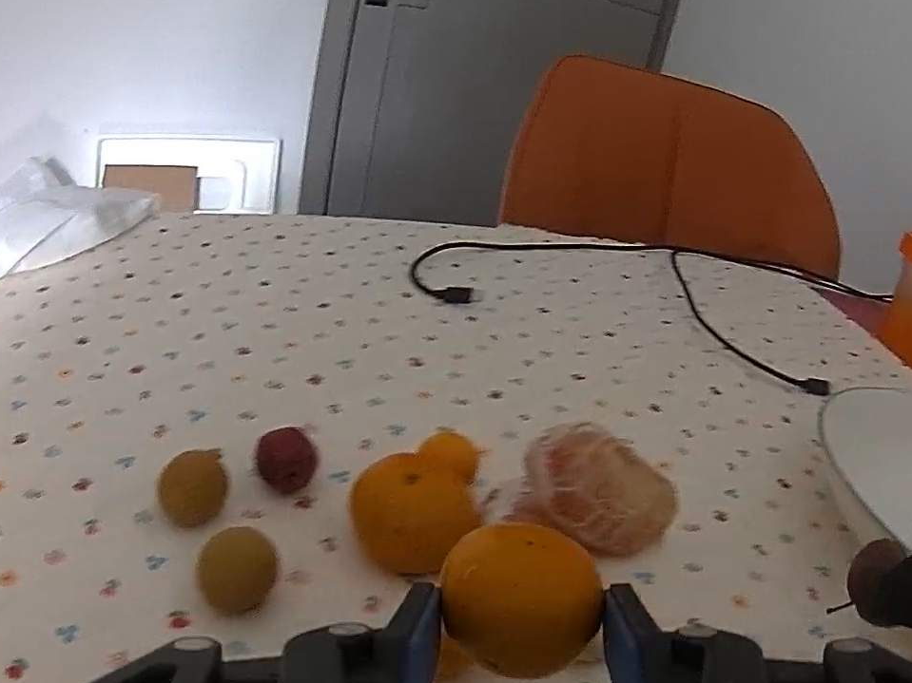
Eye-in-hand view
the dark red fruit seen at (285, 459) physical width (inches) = 1.0
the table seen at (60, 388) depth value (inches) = 10.8
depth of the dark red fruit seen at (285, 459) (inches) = 9.8
